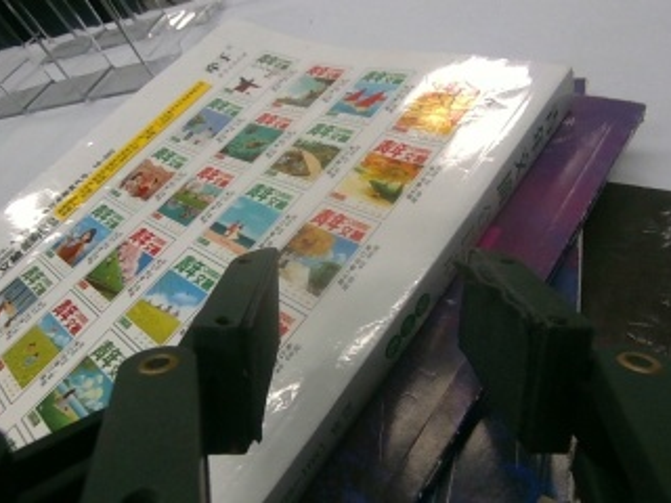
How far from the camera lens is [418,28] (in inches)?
11.01

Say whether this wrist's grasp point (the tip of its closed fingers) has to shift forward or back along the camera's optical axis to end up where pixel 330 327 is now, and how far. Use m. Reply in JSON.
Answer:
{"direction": "forward", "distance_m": 0.022}

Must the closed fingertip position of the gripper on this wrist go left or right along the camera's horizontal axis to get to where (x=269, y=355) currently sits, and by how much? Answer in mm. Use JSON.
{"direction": "left", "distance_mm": 20}

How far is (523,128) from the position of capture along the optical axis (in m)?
0.158

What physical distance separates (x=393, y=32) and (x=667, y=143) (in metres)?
0.177

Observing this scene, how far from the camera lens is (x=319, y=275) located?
0.487 ft

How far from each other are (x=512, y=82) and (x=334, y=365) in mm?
127

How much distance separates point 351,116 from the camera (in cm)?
19.6

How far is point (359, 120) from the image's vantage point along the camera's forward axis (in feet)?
0.630

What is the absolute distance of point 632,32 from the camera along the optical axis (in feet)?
0.700

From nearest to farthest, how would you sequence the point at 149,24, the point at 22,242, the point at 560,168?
the point at 560,168, the point at 22,242, the point at 149,24

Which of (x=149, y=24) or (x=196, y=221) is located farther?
(x=149, y=24)

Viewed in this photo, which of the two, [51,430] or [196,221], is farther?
[196,221]

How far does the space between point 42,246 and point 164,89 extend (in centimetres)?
11.1

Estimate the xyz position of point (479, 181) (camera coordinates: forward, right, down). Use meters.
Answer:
(0.150, 0.047, -0.023)

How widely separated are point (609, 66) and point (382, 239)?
0.144 m

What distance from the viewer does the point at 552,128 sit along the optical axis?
0.555 ft

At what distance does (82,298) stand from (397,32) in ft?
0.770

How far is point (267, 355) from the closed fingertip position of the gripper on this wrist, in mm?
37

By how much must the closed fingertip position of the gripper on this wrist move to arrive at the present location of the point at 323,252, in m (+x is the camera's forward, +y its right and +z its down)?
(0.042, -0.012, -0.006)

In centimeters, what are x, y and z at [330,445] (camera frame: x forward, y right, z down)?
(12.1, -0.1, 5.1)

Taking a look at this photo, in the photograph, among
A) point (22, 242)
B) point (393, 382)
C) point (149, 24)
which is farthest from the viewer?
point (149, 24)

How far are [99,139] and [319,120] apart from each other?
0.431ft

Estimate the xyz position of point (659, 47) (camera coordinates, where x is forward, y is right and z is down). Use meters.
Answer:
(0.201, 0.143, -0.090)

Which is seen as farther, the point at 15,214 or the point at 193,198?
the point at 15,214

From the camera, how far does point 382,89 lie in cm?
20.0

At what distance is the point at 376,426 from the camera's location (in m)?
0.122
